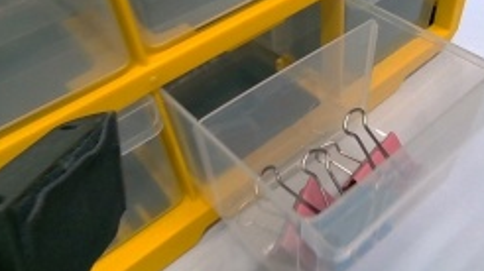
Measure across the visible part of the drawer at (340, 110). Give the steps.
Actual size ≈ 13.5 cm
Endpoints: (220, 212), (431, 35)
Size in pixels = √((431 − 220)² + (212 − 35)²) = 275 px
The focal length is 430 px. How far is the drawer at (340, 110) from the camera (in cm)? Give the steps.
Depth = focal length × actual size / size in pixels = 430 × 13.5 / 275 = 21.1 cm
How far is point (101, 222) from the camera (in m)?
0.084
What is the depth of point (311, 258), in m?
0.166
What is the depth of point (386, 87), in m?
0.244
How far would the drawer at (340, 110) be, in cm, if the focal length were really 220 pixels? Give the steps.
Depth = focal length × actual size / size in pixels = 220 × 13.5 / 275 = 10.8 cm
